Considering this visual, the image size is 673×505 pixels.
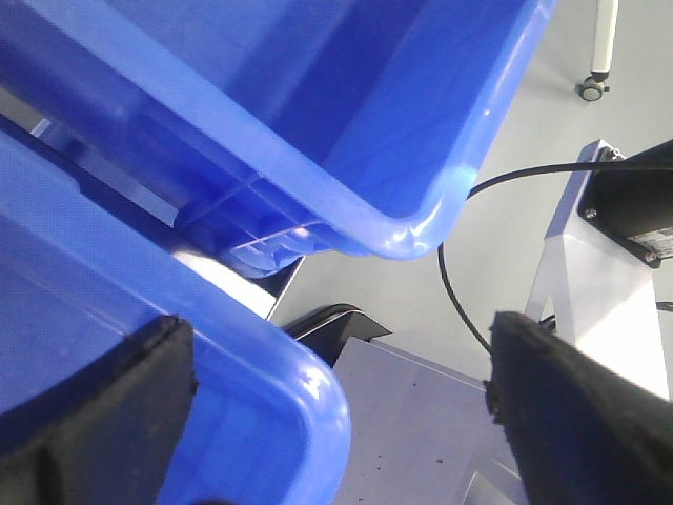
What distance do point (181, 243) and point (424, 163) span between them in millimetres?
161

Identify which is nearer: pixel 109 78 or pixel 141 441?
pixel 141 441

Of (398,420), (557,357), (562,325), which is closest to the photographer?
(557,357)

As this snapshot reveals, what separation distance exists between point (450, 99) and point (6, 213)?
0.181 metres

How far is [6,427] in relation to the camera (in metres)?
0.069

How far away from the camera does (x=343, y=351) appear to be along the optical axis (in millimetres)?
980

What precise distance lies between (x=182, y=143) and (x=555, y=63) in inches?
62.32

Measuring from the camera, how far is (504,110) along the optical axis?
0.219 metres

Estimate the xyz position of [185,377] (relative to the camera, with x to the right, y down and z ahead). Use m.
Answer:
(-0.032, 0.031, 0.110)

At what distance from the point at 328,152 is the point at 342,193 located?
0.188 m

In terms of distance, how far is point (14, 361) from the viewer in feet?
0.865

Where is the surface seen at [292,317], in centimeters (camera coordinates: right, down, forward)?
(-9.8, 19.3, 113.2)

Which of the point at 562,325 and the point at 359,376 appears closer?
the point at 562,325

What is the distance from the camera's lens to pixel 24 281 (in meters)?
0.270

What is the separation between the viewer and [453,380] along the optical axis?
0.704 metres

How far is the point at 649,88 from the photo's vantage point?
1638 millimetres

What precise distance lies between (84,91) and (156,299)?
0.073m

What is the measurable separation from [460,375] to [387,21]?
0.535m

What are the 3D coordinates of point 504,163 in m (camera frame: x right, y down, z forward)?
(0.452, -0.178, 1.403)

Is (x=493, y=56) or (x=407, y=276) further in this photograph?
(x=407, y=276)

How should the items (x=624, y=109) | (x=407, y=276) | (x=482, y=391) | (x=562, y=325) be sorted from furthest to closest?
(x=624, y=109) → (x=407, y=276) → (x=482, y=391) → (x=562, y=325)

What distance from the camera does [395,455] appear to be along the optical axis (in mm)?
702

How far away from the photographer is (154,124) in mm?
188
